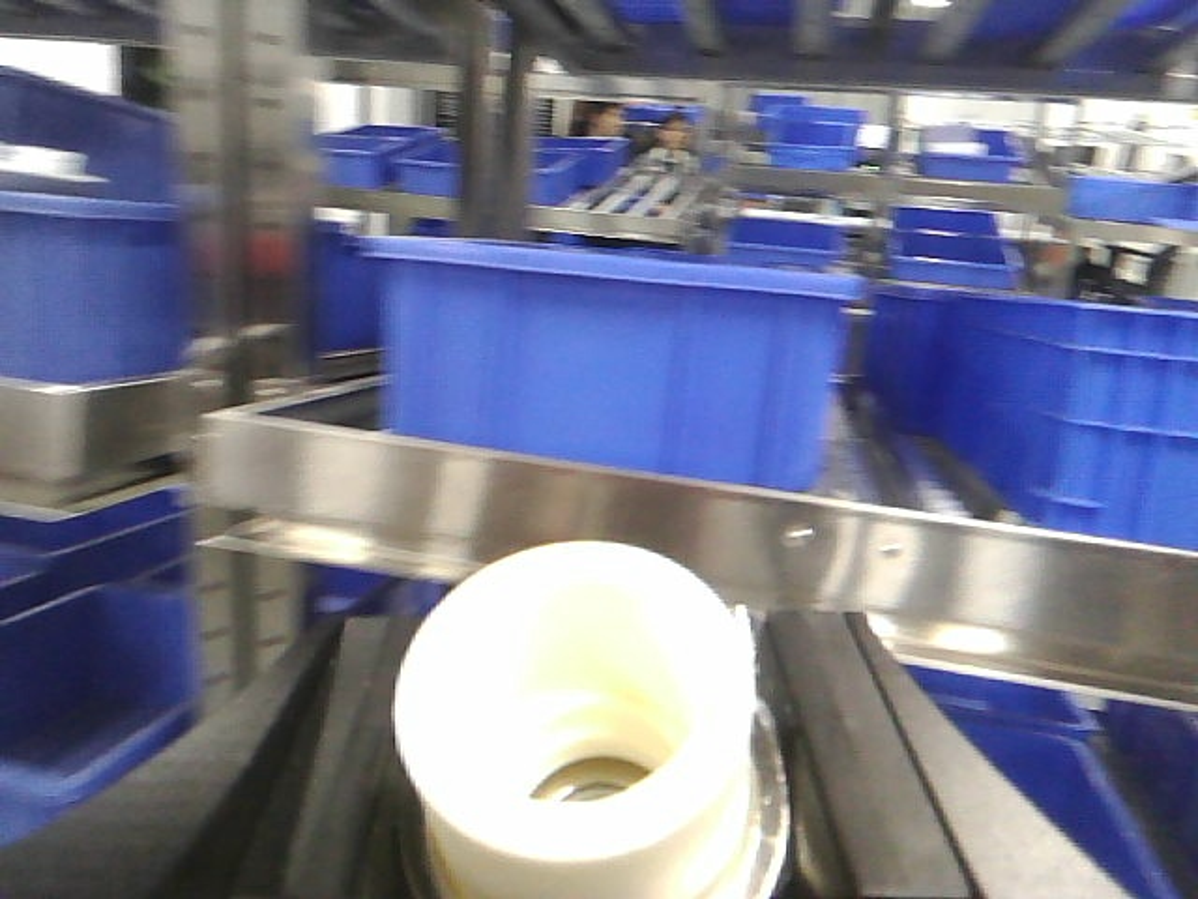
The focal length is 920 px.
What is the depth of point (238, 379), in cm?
78.3
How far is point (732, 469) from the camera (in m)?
0.64
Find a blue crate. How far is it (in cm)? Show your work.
Position in the image: (663, 366)
Endpoints: (386, 341), (828, 383)
Size in pixels = √((828 − 386)² + (383 − 341)²) = 444 px
Physical size ≈ 32.0 cm
Distance = focal length × physical size / size in pixels = 920 × 32.0 / 444 = 66.3 cm
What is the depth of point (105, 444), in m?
0.79
